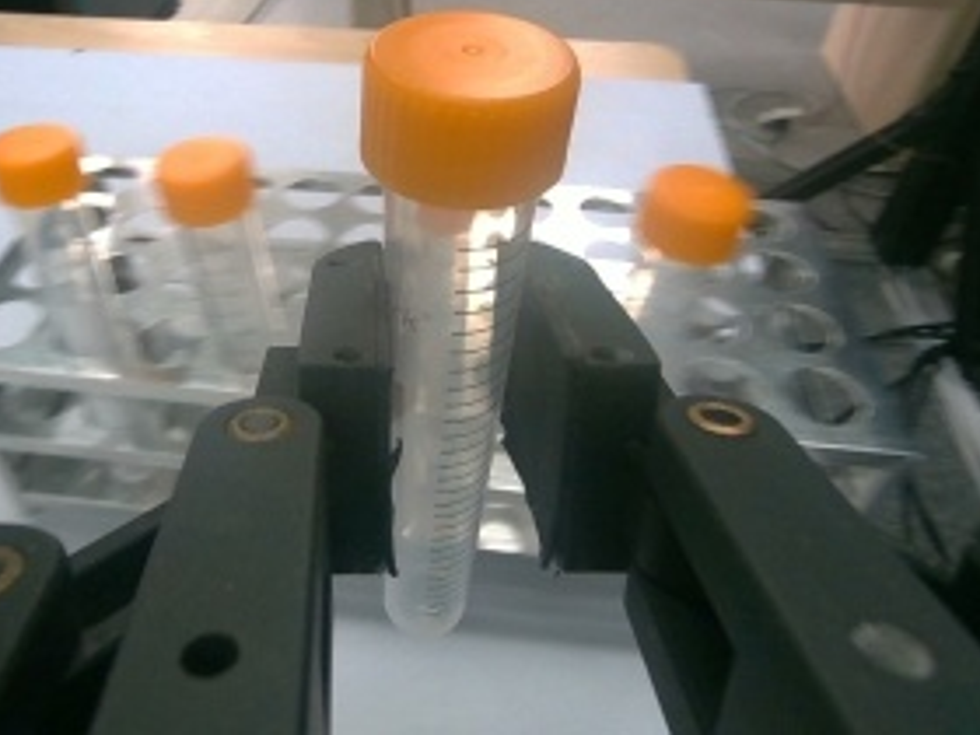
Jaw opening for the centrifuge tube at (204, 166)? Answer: ~0.7 inches
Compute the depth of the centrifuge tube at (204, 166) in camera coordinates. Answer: ~6.2 inches
